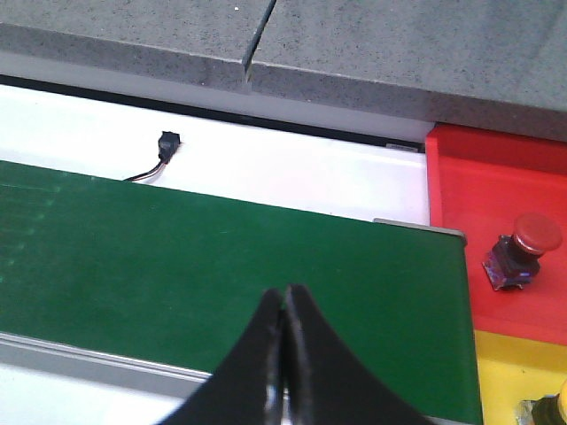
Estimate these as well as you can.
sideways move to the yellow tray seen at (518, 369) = right 19.4 centimetres
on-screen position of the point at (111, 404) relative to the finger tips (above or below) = below
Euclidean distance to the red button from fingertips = 32.5 centimetres
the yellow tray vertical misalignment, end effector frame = down 18.9 centimetres
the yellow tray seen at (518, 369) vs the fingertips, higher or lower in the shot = lower
